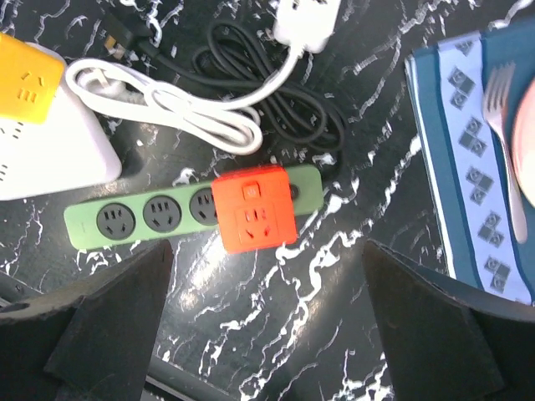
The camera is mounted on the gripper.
If I nudge the green strip away from the orange cube adapter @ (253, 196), which way does it travel in the photo, right or left?
Answer: left
From the camera's view, the orange cube adapter is on which side of the green strip: left or right?
Answer: right
